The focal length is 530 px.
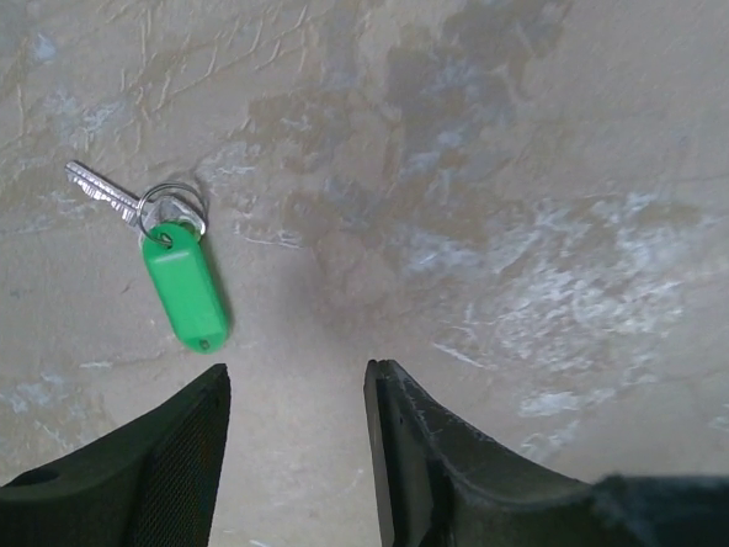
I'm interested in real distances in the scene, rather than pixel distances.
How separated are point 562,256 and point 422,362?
2.38 inches

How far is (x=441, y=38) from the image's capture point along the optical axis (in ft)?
0.549

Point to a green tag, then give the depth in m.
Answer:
(187, 287), 0.181 m

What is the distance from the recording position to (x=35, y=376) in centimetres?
19.6

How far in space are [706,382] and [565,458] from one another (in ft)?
0.185

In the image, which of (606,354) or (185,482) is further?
(606,354)

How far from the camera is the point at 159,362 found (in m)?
0.195

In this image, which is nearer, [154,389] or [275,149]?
[275,149]

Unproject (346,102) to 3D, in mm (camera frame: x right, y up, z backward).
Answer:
(-6, 55, -172)

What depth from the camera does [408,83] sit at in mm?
171

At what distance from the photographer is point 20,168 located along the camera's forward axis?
6.98 inches

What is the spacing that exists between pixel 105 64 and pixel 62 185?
0.044m

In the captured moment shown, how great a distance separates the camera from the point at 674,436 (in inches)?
7.88

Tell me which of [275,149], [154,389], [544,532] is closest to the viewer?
[544,532]

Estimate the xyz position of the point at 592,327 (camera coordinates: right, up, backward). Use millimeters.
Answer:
(80, -19, -190)

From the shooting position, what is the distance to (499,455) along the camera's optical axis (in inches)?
3.41

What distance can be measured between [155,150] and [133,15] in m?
0.043

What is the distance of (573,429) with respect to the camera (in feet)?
0.656
